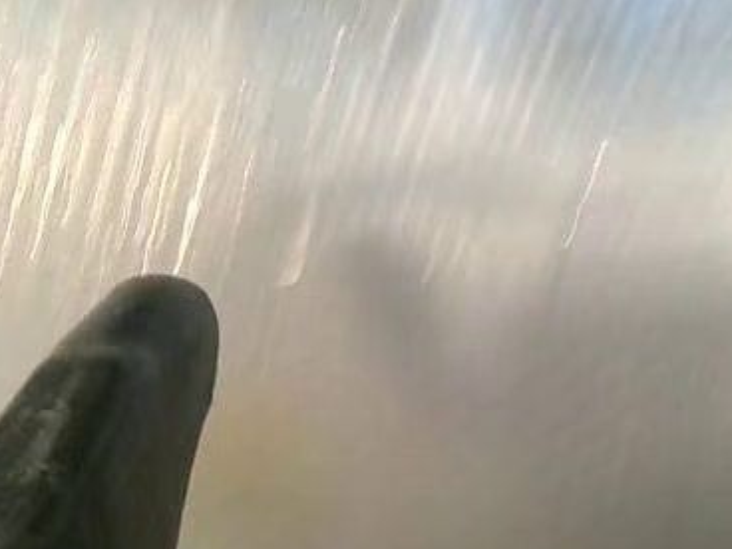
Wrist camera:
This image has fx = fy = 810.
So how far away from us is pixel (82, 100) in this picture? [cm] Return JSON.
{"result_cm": 18.9}
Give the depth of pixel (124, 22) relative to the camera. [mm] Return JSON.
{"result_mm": 186}
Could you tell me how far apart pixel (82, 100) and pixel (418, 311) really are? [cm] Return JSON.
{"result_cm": 9.2}
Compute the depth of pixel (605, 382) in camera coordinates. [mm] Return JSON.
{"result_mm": 198}
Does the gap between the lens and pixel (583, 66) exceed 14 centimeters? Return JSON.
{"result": true}
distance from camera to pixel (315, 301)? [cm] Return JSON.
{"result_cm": 19.3}
